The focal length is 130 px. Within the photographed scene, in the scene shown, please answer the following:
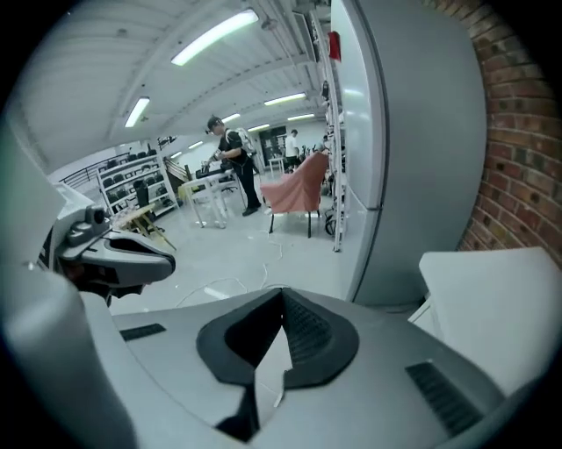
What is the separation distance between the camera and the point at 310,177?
47.38 inches

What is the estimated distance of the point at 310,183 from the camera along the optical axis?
1.25m

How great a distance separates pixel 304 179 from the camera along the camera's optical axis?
119.0 cm

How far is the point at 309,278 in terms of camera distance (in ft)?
3.31

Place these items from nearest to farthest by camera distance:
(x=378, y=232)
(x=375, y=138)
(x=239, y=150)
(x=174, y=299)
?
(x=375, y=138) → (x=378, y=232) → (x=174, y=299) → (x=239, y=150)

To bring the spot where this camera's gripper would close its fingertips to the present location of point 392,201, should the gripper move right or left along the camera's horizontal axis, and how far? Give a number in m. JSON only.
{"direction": "right", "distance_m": 0.388}

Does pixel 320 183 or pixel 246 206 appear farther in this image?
pixel 246 206

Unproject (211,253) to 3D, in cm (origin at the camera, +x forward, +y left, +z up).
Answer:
(148.0, 86.8, -36.2)

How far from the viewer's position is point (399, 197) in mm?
364

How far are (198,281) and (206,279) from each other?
3.49 inches

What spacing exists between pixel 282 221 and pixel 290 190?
68.6 centimetres

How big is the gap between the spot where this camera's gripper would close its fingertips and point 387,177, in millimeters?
467

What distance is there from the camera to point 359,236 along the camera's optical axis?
51.7 centimetres

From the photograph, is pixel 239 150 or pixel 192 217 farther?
pixel 192 217

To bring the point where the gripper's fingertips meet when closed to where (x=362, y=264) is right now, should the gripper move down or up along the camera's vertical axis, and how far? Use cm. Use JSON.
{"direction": "down", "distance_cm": 13.7}

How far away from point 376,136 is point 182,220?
3586mm

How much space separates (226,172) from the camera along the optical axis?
1941mm

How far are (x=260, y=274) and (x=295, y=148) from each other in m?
4.08

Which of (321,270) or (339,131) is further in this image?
(321,270)

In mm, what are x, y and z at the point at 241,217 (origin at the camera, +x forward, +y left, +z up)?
(2254, 725, 94)

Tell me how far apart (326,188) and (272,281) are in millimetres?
2185

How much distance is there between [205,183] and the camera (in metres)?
1.66

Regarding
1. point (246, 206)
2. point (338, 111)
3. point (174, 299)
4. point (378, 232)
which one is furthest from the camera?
point (246, 206)

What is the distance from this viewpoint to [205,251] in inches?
60.22

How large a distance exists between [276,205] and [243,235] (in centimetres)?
62.0

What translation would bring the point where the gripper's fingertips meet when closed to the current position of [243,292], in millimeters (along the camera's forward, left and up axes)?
(856, 302, -498)

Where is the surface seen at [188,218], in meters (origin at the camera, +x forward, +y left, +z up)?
(2.745, 2.221, 0.106)
